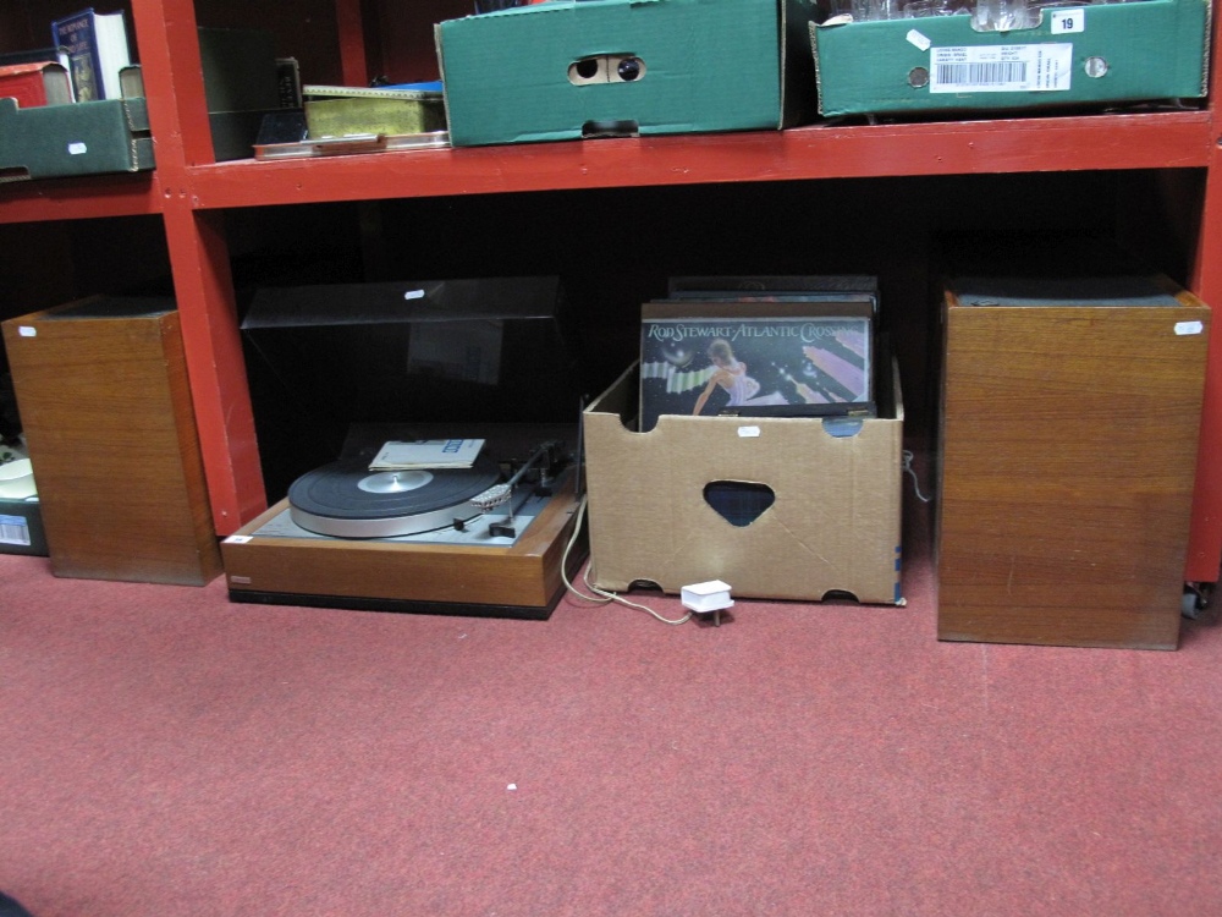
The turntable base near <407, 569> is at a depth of 7.1 feet.
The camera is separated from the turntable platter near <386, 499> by 7.4 feet.
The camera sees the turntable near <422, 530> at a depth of 7.2 feet.
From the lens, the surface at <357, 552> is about 7.1 feet away.
